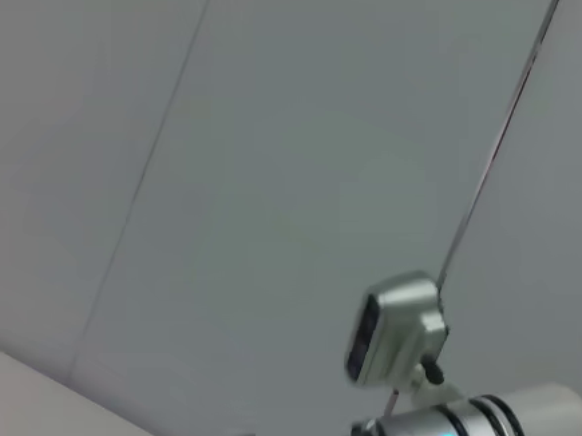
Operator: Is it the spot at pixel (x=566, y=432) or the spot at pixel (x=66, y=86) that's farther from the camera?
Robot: the spot at pixel (x=66, y=86)
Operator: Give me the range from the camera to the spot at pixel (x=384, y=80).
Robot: 86.2 centimeters
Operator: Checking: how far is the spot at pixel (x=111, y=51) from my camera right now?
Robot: 96.6 centimeters
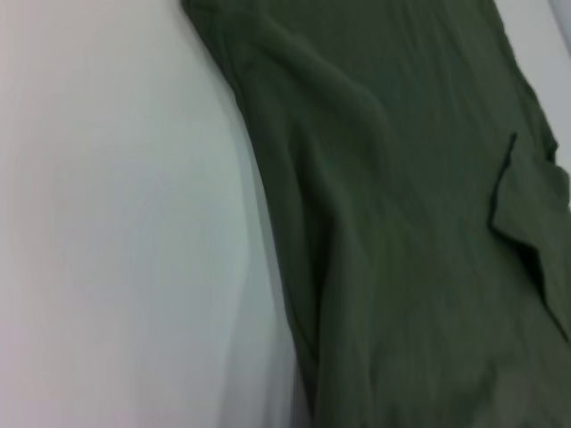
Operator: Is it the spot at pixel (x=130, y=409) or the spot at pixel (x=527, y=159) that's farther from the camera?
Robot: the spot at pixel (x=527, y=159)
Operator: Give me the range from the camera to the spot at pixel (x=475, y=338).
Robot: 35.3 centimeters
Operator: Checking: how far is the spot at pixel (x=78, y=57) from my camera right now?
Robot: 21.7 centimeters
